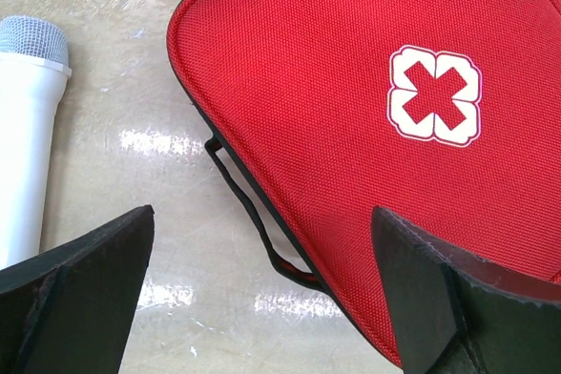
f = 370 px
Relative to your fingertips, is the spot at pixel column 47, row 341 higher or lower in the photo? lower
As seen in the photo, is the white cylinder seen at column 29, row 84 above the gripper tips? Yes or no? yes
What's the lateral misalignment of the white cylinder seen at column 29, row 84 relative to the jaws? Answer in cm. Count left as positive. 15.7
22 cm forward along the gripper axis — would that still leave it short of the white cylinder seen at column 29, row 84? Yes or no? no
